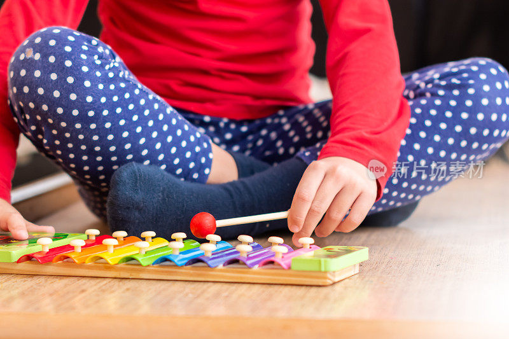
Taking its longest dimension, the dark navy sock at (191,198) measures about 19.5 cm.
